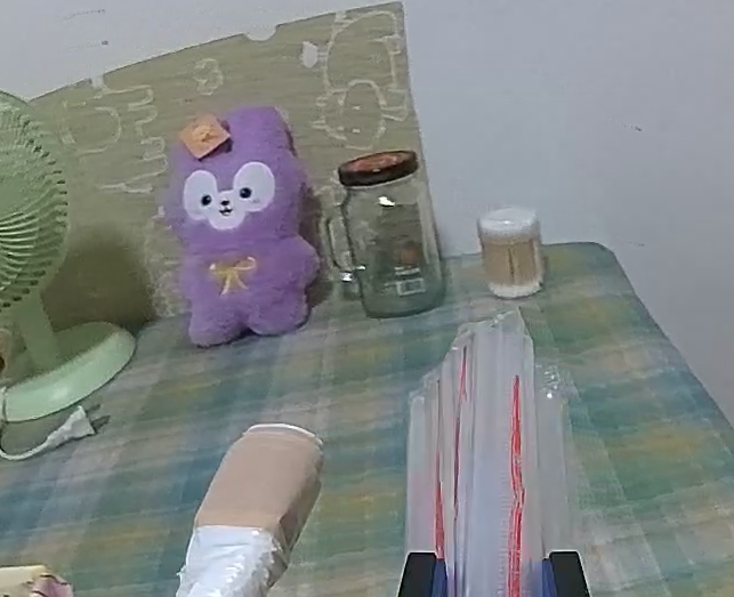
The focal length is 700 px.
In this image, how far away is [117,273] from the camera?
776mm

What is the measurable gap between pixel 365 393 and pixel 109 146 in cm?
41.3

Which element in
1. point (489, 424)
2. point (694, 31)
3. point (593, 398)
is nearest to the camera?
point (489, 424)

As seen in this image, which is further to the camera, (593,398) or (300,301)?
(300,301)

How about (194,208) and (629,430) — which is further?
(194,208)

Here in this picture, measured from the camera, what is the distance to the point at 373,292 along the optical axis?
2.114 ft

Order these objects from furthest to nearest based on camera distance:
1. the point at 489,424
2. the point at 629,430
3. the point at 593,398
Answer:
the point at 593,398
the point at 629,430
the point at 489,424

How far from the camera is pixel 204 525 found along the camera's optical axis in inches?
6.38

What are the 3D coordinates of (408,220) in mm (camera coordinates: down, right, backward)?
(-70, 36, -630)

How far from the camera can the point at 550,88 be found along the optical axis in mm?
684

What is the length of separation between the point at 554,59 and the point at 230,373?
1.440ft

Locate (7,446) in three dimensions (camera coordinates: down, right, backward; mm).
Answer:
(126, -348, -599)

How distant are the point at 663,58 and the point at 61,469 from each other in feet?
2.279

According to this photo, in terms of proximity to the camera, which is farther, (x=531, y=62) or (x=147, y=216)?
(x=147, y=216)

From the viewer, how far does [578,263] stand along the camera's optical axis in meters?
0.683

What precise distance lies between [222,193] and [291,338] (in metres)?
0.154

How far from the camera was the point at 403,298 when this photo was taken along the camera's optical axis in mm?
642

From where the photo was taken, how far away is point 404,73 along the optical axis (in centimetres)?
68.7

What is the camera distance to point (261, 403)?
563 millimetres

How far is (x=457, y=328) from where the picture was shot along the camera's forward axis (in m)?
0.607

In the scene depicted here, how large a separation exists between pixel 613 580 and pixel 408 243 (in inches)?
15.01

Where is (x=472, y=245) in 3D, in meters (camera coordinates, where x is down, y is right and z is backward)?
(-0.057, 0.112, -0.752)

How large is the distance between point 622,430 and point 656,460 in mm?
40
